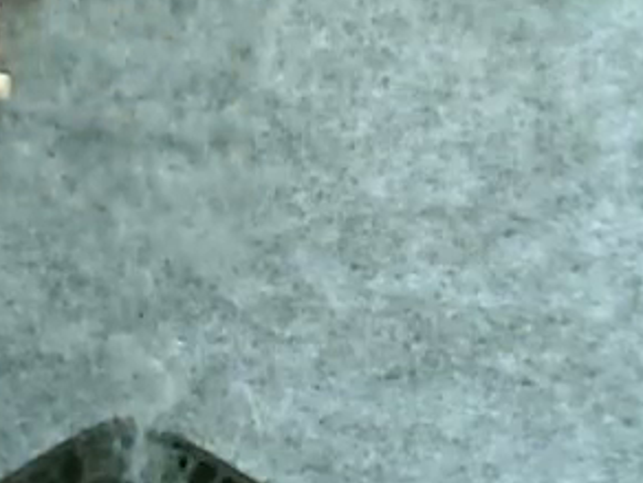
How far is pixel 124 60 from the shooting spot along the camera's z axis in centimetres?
14.5

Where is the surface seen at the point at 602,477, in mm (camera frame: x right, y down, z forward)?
(37, 32, 139)

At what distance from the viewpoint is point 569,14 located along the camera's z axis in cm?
15.0

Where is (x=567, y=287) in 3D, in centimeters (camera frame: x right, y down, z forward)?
(3.4, 0.6, 14.3)

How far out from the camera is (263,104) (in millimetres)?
145

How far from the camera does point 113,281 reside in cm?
13.9

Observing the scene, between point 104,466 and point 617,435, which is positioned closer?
point 104,466

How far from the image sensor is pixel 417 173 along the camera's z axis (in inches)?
5.71

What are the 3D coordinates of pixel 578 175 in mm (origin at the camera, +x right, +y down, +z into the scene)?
(36, -9, 146)

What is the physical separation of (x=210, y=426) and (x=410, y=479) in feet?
0.09

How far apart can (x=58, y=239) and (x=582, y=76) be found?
79 millimetres

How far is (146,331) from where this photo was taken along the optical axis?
5.44 inches

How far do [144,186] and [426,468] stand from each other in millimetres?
56

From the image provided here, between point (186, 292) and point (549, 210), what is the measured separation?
53 millimetres

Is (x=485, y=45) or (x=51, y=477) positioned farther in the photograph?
(x=485, y=45)

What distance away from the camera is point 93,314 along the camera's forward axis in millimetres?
138

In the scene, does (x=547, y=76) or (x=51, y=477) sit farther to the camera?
(x=547, y=76)

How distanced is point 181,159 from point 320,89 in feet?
0.07

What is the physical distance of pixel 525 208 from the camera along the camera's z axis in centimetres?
14.5

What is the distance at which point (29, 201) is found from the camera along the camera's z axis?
14.0cm

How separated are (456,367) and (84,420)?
52 mm
